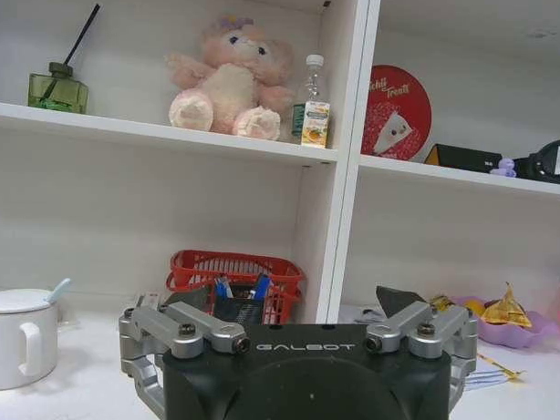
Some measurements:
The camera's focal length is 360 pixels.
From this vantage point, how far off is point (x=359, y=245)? The distance between the lens and point (x=359, y=245) is 81.4 centimeters.
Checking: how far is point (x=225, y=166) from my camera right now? From the lens, point (x=225, y=166) is about 74.7 centimeters away.
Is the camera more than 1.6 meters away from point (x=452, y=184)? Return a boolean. False
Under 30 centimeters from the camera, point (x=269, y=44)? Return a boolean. False
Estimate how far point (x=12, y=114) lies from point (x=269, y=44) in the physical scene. Point (x=269, y=44) and point (x=12, y=114) sit about 43.7 centimeters from each other.
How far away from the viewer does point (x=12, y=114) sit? Point (x=12, y=114) sits 47.2 centimeters from the camera.
